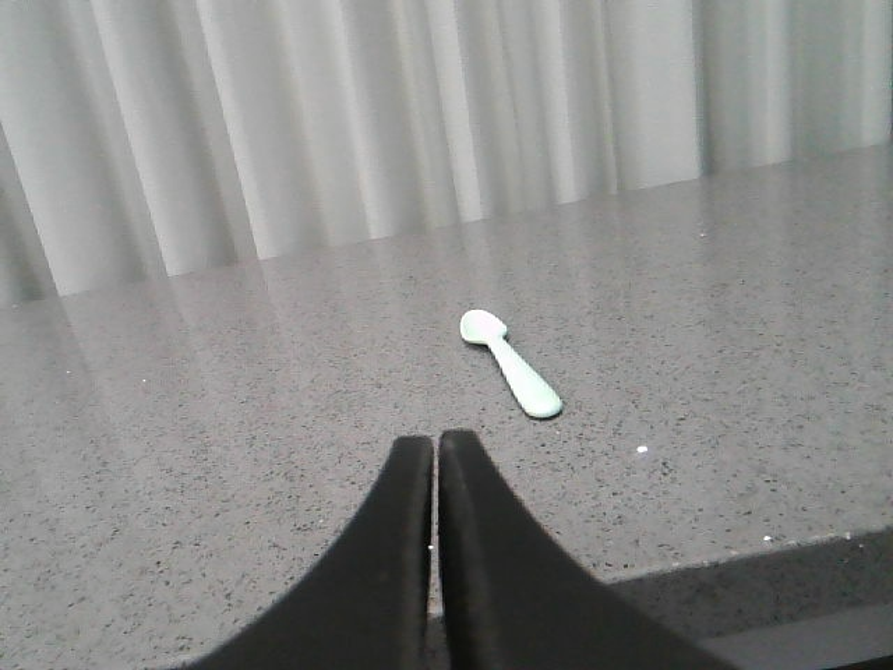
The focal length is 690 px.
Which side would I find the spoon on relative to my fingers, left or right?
right
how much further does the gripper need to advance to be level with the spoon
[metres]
0.369 metres
